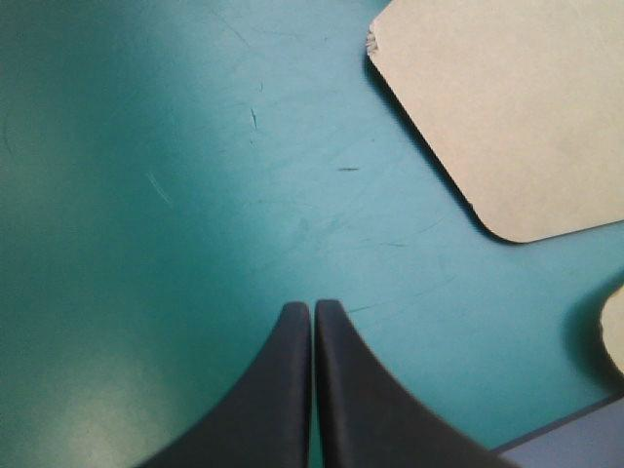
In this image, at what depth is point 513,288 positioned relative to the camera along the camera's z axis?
204 millimetres

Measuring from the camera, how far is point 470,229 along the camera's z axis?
21.0 cm

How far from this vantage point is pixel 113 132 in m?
0.23

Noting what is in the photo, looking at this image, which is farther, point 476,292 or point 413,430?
point 476,292

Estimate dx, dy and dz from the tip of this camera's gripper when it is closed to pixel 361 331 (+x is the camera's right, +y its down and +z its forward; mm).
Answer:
(20, 19, 80)

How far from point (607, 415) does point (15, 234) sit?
257mm

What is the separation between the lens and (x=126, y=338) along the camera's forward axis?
0.20 meters

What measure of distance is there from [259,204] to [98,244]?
72mm

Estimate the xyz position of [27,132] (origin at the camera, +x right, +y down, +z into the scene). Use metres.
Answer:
(-0.130, -0.036, 0.227)

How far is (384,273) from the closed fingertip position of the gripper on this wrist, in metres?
0.09

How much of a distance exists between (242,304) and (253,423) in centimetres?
13.8

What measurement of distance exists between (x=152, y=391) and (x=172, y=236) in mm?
64

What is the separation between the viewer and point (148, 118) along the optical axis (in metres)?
0.23

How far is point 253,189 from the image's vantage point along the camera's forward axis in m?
0.22

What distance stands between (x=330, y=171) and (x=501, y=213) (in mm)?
77

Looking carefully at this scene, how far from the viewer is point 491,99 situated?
0.22 meters

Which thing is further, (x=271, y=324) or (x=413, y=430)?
(x=271, y=324)

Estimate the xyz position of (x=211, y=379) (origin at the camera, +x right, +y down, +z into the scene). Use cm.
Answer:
(-3.9, 6.9, 19.7)

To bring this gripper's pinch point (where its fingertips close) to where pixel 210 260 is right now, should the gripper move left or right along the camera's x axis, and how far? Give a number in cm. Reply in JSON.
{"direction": "left", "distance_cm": 4.4}

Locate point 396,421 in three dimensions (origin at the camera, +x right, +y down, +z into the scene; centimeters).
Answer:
(1.2, 3.0, 6.8)

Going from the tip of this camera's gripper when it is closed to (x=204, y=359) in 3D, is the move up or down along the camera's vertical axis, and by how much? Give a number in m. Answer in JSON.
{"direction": "down", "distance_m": 0.030}

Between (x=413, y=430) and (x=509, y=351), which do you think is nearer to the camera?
(x=413, y=430)

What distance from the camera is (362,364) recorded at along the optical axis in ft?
0.28

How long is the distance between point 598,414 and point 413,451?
172 millimetres

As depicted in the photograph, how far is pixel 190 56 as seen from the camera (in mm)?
236
